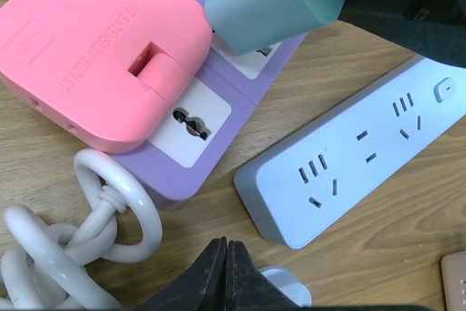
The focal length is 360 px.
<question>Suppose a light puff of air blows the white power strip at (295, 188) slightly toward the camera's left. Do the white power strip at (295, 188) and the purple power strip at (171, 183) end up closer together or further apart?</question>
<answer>closer together</answer>
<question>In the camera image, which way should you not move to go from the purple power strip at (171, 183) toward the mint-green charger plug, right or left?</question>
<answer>left</answer>
